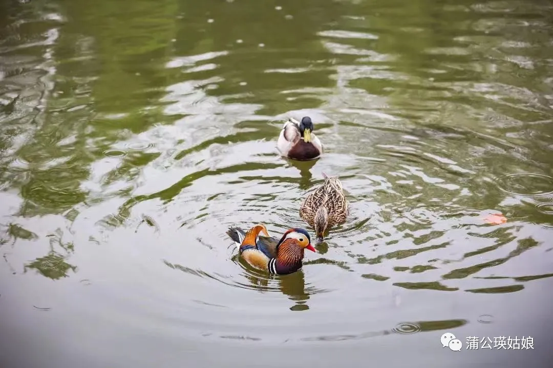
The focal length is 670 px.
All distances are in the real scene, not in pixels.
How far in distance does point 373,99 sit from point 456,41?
3123 millimetres

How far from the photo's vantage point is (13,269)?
21.2ft

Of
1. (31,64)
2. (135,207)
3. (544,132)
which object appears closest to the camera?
(135,207)

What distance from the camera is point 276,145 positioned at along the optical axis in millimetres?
9219

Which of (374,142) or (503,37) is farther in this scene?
(503,37)

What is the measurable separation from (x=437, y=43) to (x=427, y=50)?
17.0 inches

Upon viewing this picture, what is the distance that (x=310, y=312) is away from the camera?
588 cm

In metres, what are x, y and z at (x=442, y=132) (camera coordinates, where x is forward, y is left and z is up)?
(9.23, -2.29, 0.71)

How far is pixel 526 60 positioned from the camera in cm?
1130

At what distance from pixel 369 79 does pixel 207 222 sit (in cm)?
483

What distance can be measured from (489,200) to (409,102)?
3.04m

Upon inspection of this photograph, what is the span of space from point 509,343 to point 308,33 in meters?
8.63

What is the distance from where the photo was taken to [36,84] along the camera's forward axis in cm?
1083

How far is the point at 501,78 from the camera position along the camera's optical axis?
10.7 meters

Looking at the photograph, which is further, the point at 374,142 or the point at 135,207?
the point at 374,142

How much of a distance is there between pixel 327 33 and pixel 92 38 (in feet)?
14.8

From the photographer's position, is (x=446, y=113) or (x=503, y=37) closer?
(x=446, y=113)

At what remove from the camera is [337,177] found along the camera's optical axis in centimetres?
829

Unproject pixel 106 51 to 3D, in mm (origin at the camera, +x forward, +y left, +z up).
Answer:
(12211, 3110, 2418)

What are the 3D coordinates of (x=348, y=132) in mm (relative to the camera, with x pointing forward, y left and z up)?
(9398, -1012, 724)

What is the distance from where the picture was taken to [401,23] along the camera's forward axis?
1330 cm

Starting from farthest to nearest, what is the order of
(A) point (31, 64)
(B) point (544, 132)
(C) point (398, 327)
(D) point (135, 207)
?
(A) point (31, 64)
(B) point (544, 132)
(D) point (135, 207)
(C) point (398, 327)

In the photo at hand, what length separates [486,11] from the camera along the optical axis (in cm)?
1380
